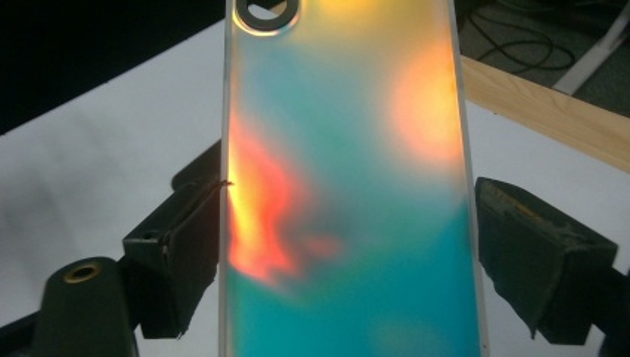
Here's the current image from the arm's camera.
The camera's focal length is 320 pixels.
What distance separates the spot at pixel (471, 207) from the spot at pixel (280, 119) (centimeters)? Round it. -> 5
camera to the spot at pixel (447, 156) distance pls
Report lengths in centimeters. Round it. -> 8
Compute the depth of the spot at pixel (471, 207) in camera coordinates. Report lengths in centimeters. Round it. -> 8
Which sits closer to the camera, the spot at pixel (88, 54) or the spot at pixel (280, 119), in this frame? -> spot at pixel (280, 119)
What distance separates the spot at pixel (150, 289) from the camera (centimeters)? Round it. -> 7
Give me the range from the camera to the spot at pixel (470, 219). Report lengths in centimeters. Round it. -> 8
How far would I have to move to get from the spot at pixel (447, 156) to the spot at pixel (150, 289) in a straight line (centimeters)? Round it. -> 8
